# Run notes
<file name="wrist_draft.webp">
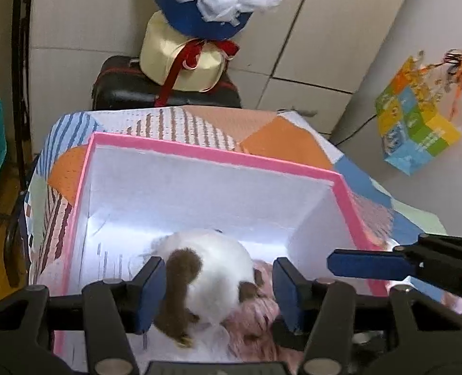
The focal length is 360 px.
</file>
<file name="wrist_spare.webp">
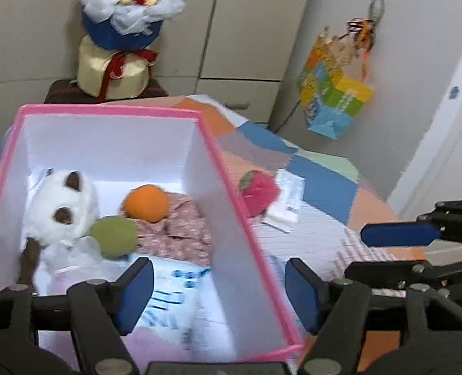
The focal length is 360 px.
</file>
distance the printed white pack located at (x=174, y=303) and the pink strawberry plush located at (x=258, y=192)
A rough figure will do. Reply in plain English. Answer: ~19 cm
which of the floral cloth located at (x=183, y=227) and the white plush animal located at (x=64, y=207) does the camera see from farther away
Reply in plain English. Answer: The floral cloth, by depth.
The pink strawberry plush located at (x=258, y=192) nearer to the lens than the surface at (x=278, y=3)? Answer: Yes.
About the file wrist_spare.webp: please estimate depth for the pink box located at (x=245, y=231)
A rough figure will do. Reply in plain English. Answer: Close to 29 cm.
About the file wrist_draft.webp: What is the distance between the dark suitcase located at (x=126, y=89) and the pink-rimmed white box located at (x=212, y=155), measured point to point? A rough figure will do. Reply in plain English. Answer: approx 56 cm
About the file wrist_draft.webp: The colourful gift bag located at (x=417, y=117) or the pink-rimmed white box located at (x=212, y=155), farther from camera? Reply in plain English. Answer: Looks like the colourful gift bag.
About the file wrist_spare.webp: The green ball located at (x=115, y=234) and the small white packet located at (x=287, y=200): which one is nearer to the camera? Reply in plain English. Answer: The nearer one is the green ball.
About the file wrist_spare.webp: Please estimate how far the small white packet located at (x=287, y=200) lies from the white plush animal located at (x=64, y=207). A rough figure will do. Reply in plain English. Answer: Close to 28 cm.
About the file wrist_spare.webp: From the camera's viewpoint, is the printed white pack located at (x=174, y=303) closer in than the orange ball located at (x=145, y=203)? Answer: Yes.
